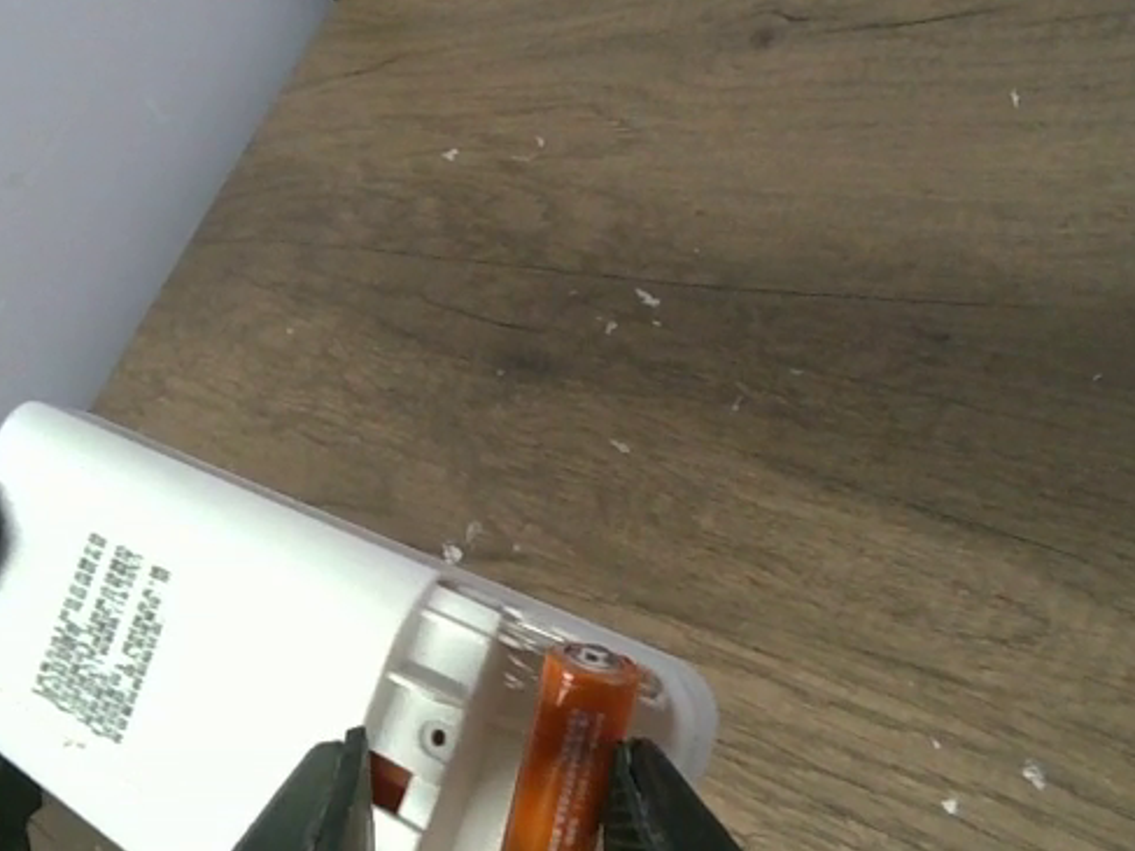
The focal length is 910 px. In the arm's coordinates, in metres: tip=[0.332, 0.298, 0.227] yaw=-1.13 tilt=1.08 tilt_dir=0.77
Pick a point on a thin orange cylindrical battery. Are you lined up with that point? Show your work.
Thin orange cylindrical battery: at (590, 684)
Going straight down, the gripper lands at: (525, 796)
Error right in the image ~ 0.011 m
Error up in the image ~ 0.009 m
Image right, in the arm's axes = (cos(yaw), sin(yaw)) = (cos(-1.13), sin(-1.13)) = (0.427, -0.904)
Image up, in the arm's axes = (-sin(yaw), cos(yaw)) = (0.904, 0.427)
Move = error right * image right + error up * image up = 0.011 * (0.427, -0.904) + 0.009 * (0.904, 0.427) = (0.013, -0.006) m
Goal = tip + move = (0.332, 0.298) + (0.013, -0.006) = (0.345, 0.292) m
Distance to move = sqrt(0.013**2 + (-0.006)**2) = 0.014 m
Lined up (within 0.02 m)? 0.014 < 0.02, so yes
